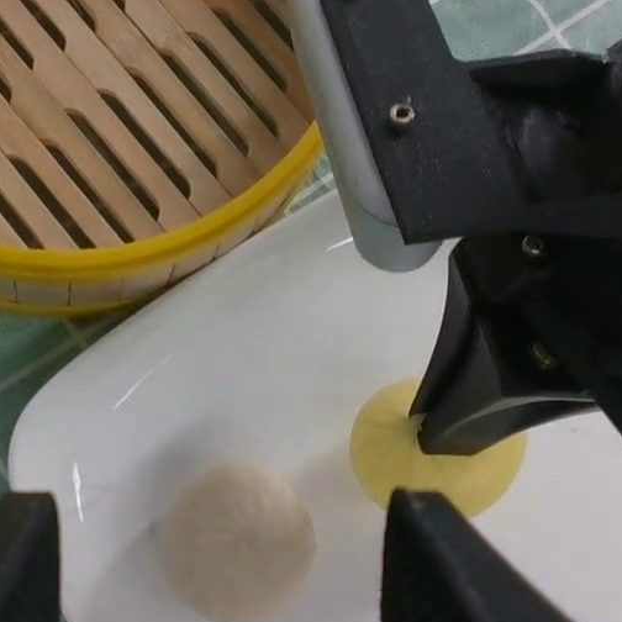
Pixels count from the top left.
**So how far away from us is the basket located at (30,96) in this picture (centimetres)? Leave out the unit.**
41.0

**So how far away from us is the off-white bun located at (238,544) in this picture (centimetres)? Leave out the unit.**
35.7

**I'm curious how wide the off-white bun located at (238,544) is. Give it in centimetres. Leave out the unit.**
5.0

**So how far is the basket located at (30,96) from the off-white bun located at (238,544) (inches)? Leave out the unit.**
7.0

